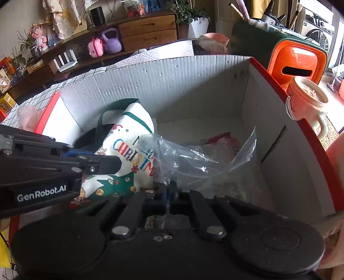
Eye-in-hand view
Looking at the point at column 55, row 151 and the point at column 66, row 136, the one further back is the point at column 66, row 136.
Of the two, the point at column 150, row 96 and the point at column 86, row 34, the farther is the point at column 86, row 34.
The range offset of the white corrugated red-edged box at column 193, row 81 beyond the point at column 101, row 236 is 14 centimetres.
